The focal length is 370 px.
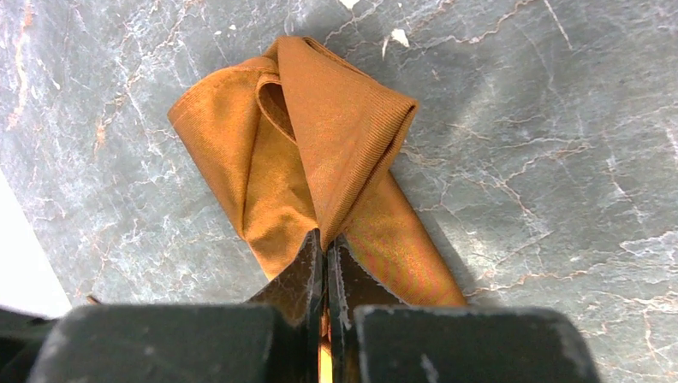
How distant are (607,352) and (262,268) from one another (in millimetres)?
163

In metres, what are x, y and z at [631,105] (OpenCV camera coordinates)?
(0.086, -0.025, 0.110)

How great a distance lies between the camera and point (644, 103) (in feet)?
0.356

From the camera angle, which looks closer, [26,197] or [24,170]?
[24,170]

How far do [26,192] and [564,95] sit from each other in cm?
52.0

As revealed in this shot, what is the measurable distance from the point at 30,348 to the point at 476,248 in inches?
7.12

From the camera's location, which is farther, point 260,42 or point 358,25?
point 260,42

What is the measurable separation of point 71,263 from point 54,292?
0.422 feet

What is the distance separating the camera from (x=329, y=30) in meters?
0.151

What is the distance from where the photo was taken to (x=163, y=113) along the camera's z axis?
0.743 feet

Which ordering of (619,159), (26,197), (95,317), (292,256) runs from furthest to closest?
(26,197), (292,256), (619,159), (95,317)

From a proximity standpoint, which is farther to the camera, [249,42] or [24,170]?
[24,170]

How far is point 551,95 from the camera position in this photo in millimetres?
119

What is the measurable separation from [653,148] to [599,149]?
0.013 m

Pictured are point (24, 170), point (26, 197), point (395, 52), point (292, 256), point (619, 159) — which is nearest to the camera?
point (619, 159)

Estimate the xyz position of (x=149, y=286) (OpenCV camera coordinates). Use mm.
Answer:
(-170, 86, 326)

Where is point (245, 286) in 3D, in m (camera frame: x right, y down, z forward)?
(-0.063, 0.064, 0.247)

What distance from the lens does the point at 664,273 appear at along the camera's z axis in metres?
0.121

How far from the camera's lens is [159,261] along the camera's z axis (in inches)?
11.77

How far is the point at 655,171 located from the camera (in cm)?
11.3

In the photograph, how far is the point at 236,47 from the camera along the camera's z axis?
17.9 centimetres

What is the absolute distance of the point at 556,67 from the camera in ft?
0.381

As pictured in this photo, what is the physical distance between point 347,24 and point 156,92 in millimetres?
139
